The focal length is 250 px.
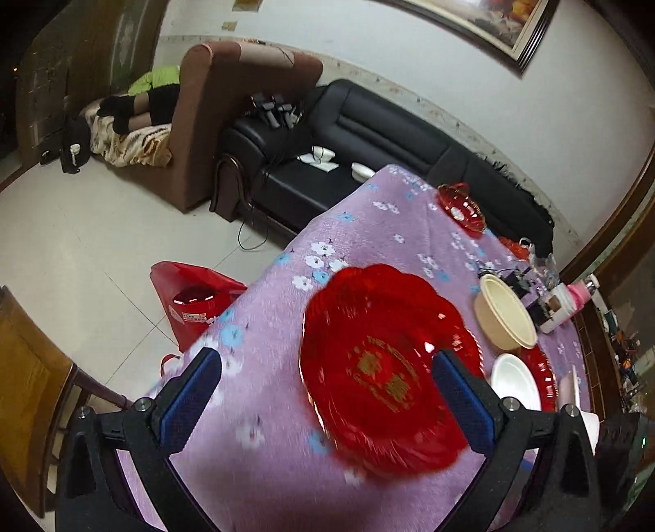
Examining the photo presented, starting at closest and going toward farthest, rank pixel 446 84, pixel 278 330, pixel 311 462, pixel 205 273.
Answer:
pixel 311 462, pixel 278 330, pixel 205 273, pixel 446 84

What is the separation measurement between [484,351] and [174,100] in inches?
67.93

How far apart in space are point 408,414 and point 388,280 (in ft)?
0.462

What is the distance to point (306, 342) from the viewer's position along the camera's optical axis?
0.193m

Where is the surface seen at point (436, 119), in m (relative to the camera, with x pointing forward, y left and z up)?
(1.281, -0.703, 1.000)

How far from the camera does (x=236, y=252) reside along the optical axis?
3.980ft

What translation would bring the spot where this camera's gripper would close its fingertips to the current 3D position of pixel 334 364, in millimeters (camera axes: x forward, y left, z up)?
(82, -7, -43)

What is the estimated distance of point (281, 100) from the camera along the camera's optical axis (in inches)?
41.77

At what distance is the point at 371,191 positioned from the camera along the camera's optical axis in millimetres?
446

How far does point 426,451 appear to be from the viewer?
0.179 metres

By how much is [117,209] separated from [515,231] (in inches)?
95.40

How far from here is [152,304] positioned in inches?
34.39

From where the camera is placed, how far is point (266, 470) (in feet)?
0.438

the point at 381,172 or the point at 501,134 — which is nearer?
the point at 381,172

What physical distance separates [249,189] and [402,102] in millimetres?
1124

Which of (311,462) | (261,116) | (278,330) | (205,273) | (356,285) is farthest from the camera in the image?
(261,116)

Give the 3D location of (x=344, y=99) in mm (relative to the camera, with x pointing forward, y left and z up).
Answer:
(1224, -99, 1039)

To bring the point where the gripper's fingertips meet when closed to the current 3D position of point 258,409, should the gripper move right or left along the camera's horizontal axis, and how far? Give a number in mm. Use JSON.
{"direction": "left", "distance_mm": 50}

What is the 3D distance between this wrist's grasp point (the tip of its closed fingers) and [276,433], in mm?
91

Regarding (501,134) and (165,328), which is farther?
(501,134)

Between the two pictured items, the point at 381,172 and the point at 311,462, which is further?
the point at 381,172

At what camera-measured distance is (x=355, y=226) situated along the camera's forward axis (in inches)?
13.65

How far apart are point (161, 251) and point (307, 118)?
109.5 centimetres

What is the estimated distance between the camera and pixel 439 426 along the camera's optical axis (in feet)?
0.651

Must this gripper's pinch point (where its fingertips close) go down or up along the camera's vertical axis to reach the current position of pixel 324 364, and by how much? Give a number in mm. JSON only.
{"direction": "down", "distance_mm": 40}

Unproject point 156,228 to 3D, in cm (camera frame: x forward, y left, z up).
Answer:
(109.6, 90.5, 25.0)

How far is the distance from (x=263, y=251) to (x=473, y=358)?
46.59 inches
